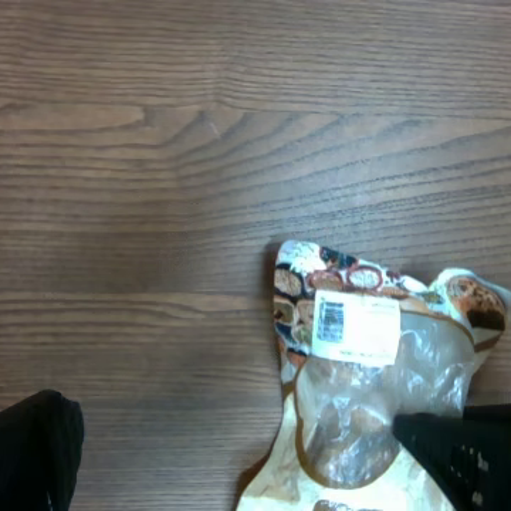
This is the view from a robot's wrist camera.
How far off is the snack bag seen at (388, 338) from the hand's fingertips? Answer in a sentence.
Answer:
The snack bag seen at (388, 338) is located 18.3 cm from the end effector's fingertips.
How far forward along the gripper's axis does the white barcode label seen at (356, 320) sit relative to the gripper's fingertips? Answer in a sentence.
Answer:
Projected onto the approach axis, the distance from the fingertips to the white barcode label seen at (356, 320) comes to 15.4 cm.
My fingers vs the white barcode label seen at (356, 320): how far apart, left to right? Answer in a sentence.
Answer:
The lateral offset of the white barcode label seen at (356, 320) from the gripper fingertips is 3.6 cm right.
